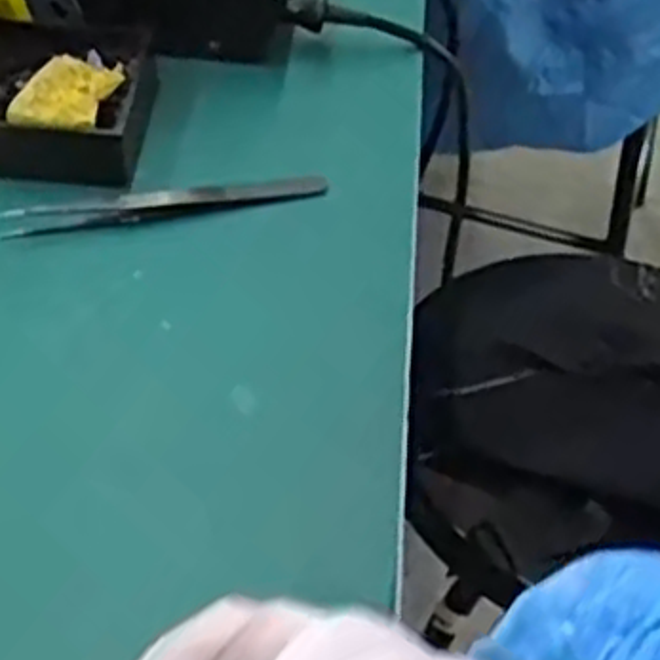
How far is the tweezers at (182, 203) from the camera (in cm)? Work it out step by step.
Edges: (5, 224), (326, 181)
Physical span across the line of sight ≈ 12.8 cm
Span in pixels = sqrt((326 - 5)^2 + (224 - 181)^2) = 324 px
Focal length ≈ 1150 px
Distance from the camera = focal length * physical span / span in pixels = 1150 * 12.8 / 324 = 45.4 cm
